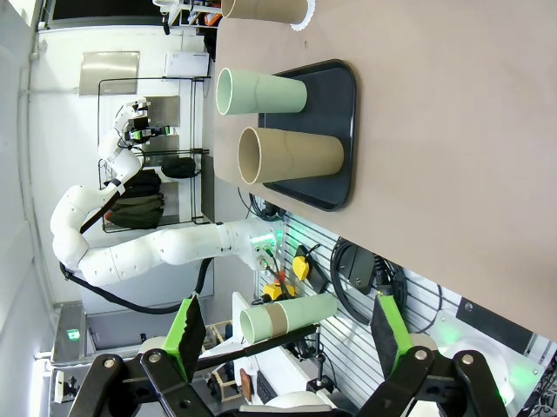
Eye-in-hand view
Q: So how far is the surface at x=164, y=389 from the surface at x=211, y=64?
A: 4448 mm.
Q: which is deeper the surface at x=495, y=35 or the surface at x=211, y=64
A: The surface at x=211, y=64.
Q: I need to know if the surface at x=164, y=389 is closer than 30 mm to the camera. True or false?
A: False.
